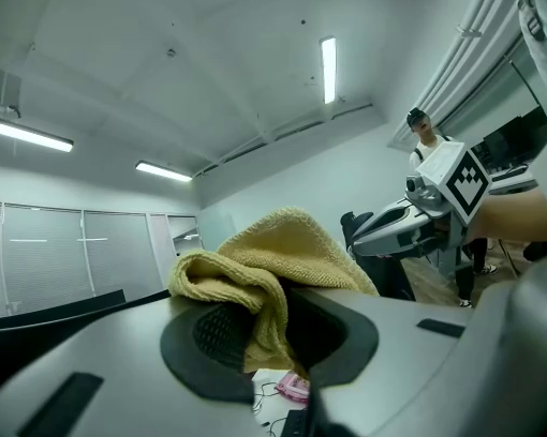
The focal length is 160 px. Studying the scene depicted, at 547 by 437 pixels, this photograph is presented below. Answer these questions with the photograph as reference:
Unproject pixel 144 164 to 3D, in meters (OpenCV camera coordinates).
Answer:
(-1.964, -0.795, 1.935)

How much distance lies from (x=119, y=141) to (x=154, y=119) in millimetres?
882

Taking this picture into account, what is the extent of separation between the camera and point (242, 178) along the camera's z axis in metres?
3.904

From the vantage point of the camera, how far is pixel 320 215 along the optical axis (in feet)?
11.233

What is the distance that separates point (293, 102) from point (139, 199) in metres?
3.611

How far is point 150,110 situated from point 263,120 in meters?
2.172

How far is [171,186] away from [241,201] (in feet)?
5.823

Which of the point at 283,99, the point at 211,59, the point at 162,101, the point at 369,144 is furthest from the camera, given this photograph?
the point at 369,144

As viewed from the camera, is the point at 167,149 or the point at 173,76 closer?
the point at 173,76

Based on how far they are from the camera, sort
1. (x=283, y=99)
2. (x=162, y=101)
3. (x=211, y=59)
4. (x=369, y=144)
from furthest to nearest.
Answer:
(x=369, y=144) → (x=283, y=99) → (x=162, y=101) → (x=211, y=59)

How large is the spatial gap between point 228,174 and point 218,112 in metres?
1.733

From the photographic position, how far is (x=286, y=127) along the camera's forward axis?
351.3cm

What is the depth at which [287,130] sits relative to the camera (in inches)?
142.07

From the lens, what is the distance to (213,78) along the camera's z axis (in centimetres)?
161.4

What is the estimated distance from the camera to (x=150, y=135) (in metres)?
2.263

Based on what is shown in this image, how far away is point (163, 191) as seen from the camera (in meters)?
3.123

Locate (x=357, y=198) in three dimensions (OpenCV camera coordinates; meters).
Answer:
(1.779, -0.392, 3.225)

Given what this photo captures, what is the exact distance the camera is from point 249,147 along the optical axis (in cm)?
385.6

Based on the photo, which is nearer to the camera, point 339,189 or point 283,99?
point 283,99

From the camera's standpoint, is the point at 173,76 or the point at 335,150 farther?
the point at 335,150

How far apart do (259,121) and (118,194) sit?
2.988 metres

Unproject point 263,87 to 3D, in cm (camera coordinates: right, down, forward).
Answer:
(-13.3, -219.0, 219.4)

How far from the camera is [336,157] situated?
131.62 inches
